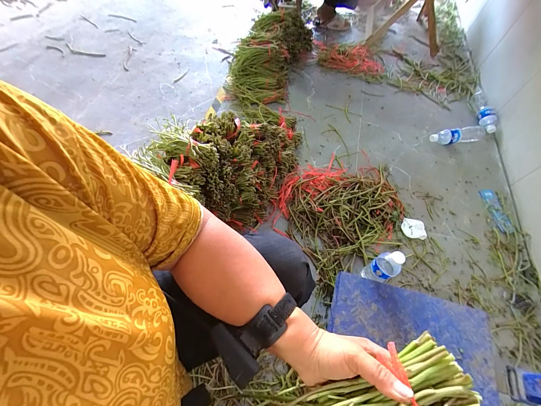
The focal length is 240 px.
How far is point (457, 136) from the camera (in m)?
1.046
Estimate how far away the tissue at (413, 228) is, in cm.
87.2
